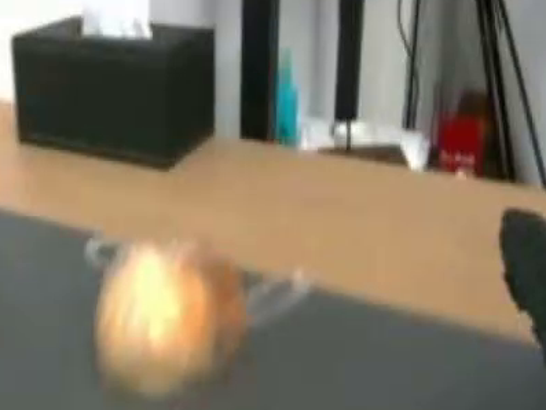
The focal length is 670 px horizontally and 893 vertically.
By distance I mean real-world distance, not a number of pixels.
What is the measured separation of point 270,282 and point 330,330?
6.7 cm

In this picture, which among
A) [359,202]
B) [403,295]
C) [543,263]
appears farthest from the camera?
[359,202]

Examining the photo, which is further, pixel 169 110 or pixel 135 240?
pixel 169 110

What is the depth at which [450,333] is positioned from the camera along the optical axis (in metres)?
0.473

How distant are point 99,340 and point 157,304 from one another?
0.142 feet

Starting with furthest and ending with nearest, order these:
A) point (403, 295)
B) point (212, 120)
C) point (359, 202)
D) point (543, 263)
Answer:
point (212, 120)
point (359, 202)
point (403, 295)
point (543, 263)

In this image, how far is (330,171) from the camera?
71.7 cm

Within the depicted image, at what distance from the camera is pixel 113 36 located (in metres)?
0.711

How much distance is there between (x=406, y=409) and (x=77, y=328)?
8.63 inches

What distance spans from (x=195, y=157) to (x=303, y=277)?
24.2cm

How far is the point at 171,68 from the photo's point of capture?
2.219 feet

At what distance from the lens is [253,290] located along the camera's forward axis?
0.509 metres

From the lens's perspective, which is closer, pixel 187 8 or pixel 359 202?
pixel 359 202

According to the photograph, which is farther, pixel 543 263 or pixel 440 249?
pixel 440 249

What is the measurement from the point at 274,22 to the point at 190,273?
0.550 m

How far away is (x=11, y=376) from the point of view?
407 millimetres

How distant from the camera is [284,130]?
1.060 metres

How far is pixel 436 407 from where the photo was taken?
409mm

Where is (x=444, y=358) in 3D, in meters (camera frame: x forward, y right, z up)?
(0.452, 0.108, -0.074)

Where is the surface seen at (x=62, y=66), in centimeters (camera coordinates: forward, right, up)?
(69.9, -22.6, 11.2)

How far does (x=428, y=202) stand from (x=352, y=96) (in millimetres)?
818

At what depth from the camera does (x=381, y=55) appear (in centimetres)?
180.7

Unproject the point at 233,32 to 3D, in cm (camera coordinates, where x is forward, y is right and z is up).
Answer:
(102.1, -6.3, 19.5)
